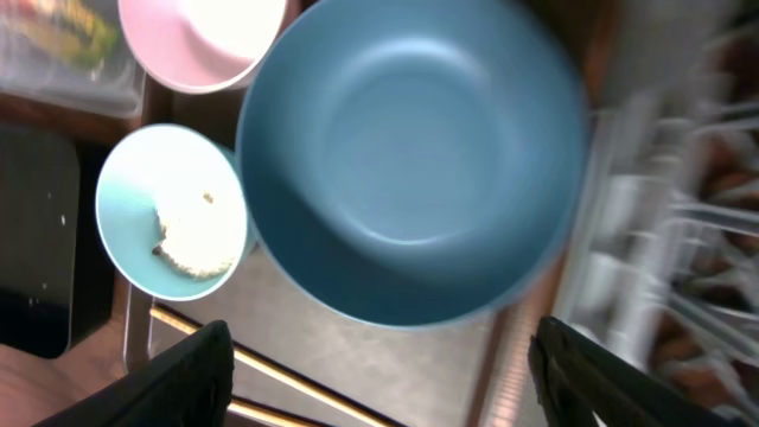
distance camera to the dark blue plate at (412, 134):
264 mm
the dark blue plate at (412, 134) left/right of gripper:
right
